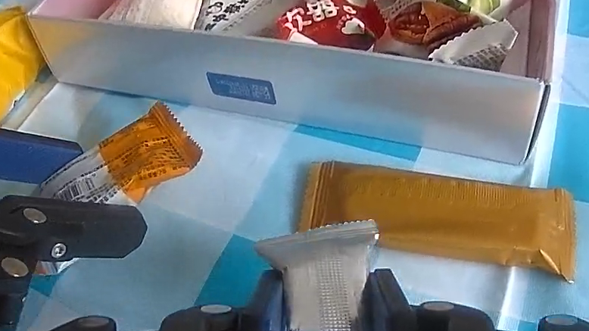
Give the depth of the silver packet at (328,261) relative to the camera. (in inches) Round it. 5 inches
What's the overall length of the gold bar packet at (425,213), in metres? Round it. 0.11 metres
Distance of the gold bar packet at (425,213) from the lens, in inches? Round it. 8 inches
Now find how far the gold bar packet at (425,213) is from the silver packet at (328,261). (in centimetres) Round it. 7 centimetres
